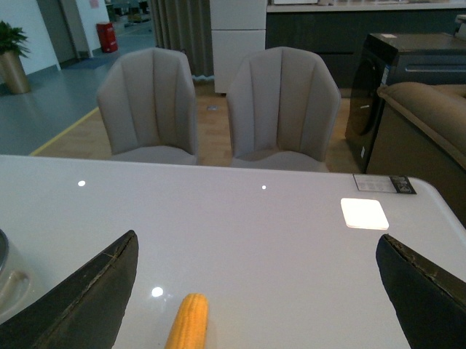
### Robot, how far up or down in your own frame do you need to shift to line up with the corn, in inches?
10.9 down

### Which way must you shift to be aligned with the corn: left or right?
left

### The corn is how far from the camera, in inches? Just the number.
14.2

